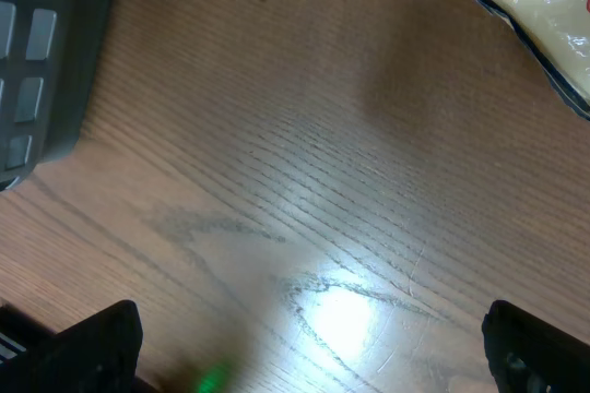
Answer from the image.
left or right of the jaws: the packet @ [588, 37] right
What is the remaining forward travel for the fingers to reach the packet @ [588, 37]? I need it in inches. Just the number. 2.9
